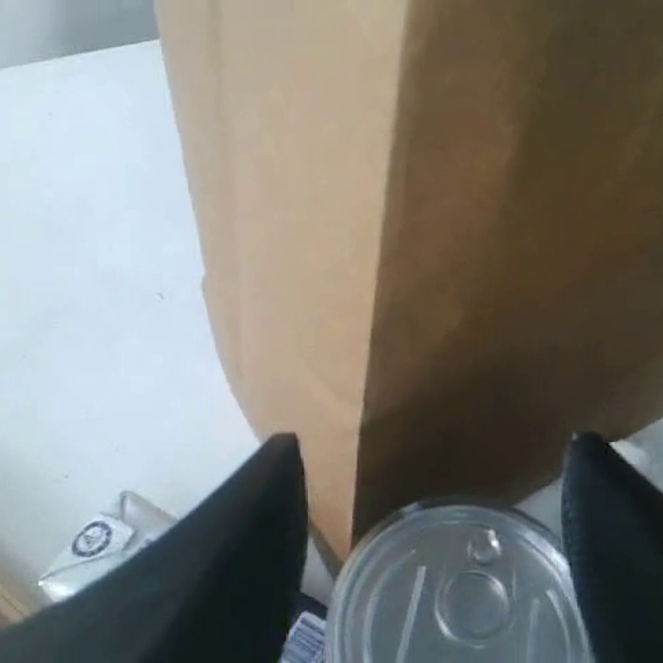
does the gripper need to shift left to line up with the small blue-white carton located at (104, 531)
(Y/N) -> Y.
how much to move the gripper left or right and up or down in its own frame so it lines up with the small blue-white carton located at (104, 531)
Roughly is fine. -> Left 5 in and down 4 in.
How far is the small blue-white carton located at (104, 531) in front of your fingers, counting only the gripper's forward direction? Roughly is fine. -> 4 in.
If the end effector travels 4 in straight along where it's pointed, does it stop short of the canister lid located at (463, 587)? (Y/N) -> N.
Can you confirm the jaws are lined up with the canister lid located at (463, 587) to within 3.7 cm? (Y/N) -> N.
